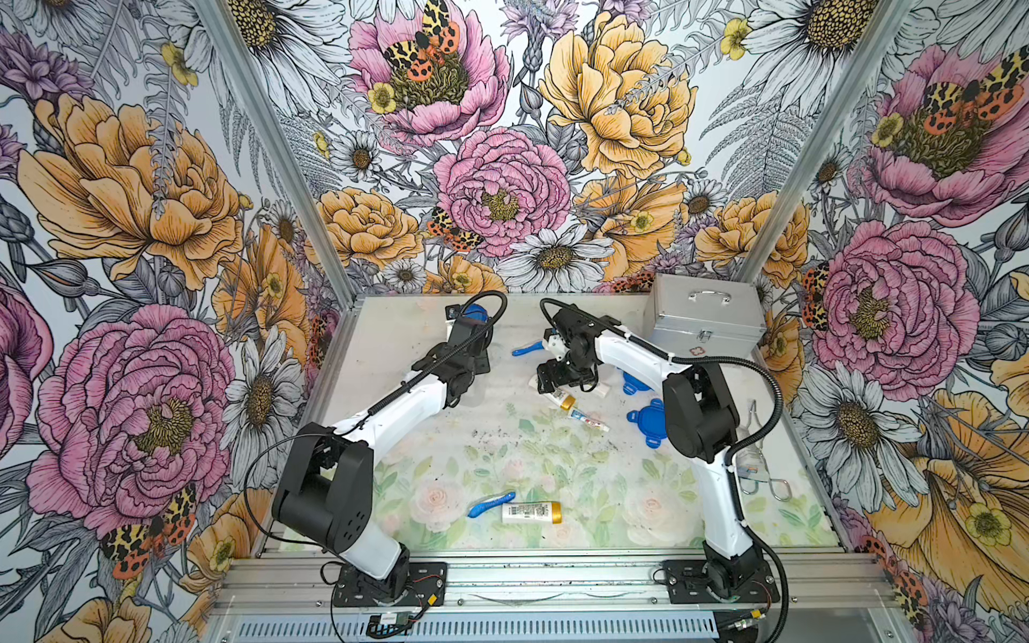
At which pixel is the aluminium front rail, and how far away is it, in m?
(594, 602), 0.746 m
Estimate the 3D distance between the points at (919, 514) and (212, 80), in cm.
145.9
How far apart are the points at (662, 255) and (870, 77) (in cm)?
54.0
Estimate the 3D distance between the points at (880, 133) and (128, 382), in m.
1.328
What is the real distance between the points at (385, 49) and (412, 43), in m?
0.057
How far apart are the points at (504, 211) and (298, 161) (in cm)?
49.4
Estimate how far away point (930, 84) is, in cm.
67.6
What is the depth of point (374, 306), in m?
1.220
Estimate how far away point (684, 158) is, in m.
0.951
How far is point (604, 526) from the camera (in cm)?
82.4
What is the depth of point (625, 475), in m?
0.890
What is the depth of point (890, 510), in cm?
75.6
